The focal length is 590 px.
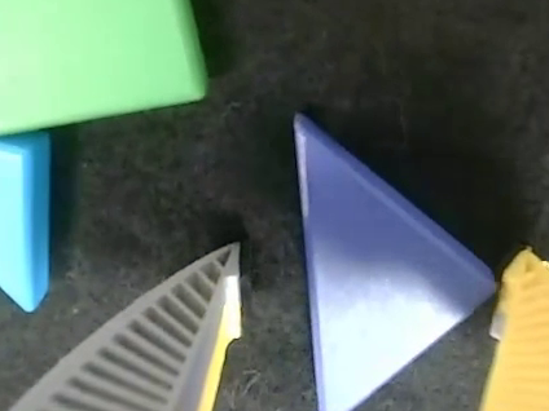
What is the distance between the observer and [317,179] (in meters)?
0.103

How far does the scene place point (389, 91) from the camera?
0.103 meters

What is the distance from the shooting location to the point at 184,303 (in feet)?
0.353

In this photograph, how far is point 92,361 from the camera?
92 millimetres

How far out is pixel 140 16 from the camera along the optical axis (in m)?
0.088

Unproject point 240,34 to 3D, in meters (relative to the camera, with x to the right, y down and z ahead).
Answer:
(-0.006, -0.029, 0.098)

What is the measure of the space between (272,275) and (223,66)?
0.045 m

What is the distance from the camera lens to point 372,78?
4.01 inches

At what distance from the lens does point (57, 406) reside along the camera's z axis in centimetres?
8.4

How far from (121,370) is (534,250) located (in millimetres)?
81

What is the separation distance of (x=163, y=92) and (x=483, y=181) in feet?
0.201

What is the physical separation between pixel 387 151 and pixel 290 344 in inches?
1.92

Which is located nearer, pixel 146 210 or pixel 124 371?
pixel 124 371

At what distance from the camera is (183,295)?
0.353 ft

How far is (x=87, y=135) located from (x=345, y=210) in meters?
0.049

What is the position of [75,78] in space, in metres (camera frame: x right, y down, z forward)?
(-0.031, -0.020, 0.092)

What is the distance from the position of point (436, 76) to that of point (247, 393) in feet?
0.267

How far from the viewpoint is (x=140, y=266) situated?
0.395 ft

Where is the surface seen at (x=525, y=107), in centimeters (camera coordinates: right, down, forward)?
(4.5, -1.7, 10.4)
